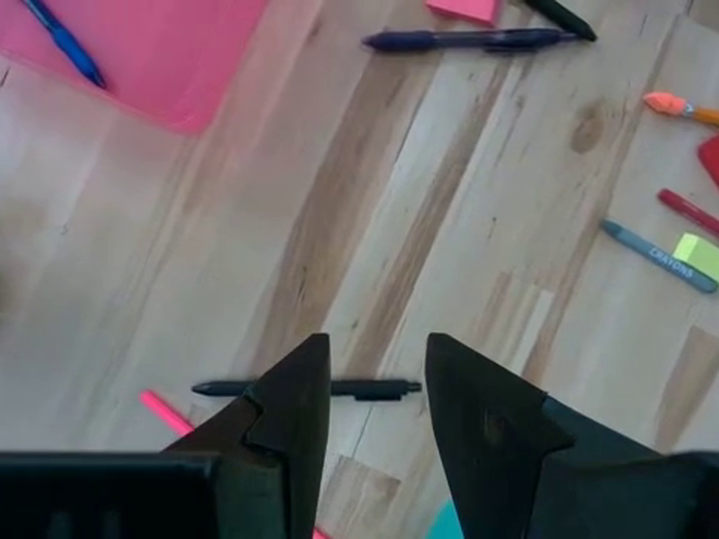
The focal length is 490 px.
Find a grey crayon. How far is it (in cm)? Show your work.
Position in the image: (652, 256)
Endpoints: (601, 222), (716, 291)
Apparent span = √((716 - 601)² + (291 - 222)²) = 134 px
Physical span ≈ 9.1 cm
Depth = focal length · physical span / apparent span = 490 · 9.1 / 134 = 33.3 cm
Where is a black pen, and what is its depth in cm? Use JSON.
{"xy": [361, 390], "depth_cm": 31.4}
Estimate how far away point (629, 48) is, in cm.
32.8
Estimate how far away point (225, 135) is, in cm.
31.8
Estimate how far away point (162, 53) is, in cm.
31.8
